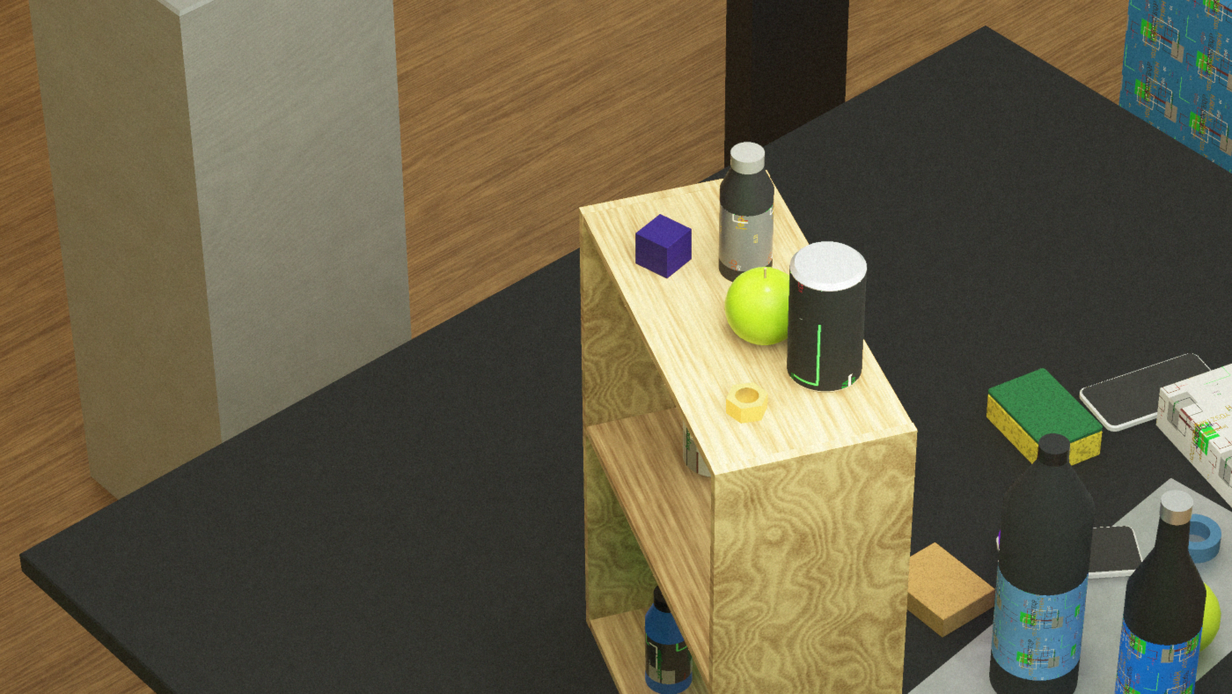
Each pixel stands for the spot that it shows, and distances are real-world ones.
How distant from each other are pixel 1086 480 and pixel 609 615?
547mm

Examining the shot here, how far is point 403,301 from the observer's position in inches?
192.13

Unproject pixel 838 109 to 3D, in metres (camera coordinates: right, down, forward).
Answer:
(0.265, -0.283, 4.487)

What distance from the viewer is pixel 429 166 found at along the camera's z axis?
5.69 m

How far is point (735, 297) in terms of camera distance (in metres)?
3.30

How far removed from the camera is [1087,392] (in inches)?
160.43

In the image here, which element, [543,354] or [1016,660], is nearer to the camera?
[1016,660]

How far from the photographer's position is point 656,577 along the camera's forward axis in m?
3.48

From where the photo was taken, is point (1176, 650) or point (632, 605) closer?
point (1176, 650)

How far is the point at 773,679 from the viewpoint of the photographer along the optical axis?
3.38 meters

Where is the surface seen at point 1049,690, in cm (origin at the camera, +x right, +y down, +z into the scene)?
(42.7, 33.8, 370.3)

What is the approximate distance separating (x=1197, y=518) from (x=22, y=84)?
254.8 centimetres

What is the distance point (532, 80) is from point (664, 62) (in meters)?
0.21

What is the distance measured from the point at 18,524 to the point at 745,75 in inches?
47.98

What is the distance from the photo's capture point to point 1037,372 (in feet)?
13.29

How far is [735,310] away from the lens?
329.5 cm

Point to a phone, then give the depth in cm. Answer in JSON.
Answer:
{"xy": [1138, 392], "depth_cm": 407.4}

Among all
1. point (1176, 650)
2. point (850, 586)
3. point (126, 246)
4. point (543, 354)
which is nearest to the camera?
point (850, 586)
